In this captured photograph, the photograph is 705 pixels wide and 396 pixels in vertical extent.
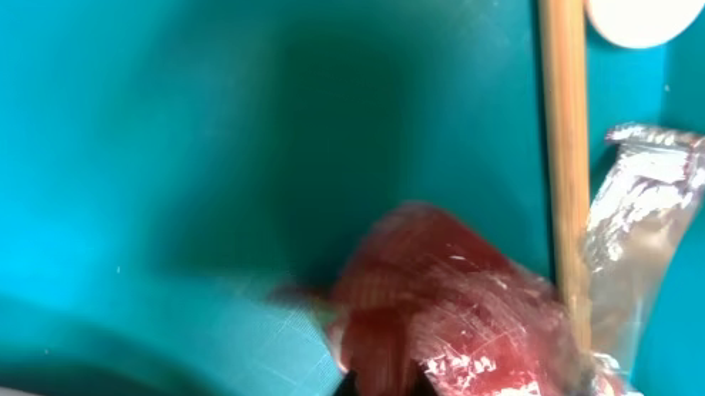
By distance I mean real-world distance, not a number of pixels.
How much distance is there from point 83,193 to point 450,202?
0.076m

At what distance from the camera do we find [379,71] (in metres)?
0.088

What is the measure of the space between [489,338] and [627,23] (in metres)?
0.065

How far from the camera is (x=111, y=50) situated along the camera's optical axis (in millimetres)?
90

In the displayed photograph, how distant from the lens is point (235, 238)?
10.1 cm

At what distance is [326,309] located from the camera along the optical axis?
0.343ft

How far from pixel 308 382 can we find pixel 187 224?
4.8 centimetres

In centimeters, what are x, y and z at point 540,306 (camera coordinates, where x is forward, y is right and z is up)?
(9.7, 4.1, -2.4)

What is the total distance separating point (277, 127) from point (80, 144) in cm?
3.9

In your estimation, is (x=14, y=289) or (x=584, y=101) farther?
(x=14, y=289)

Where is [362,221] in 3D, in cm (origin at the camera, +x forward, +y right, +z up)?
(9.8, 0.2, -0.5)

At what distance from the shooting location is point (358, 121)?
92 mm

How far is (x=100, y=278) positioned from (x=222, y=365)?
0.110ft

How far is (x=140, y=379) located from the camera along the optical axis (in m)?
0.114

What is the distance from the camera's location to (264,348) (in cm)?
11.0

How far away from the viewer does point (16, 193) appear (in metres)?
0.099

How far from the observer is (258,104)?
9.1 cm

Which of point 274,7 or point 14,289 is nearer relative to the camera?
point 274,7

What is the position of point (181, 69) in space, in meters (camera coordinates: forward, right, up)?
(0.090, -0.032, 0.024)

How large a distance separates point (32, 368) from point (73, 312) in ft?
0.065
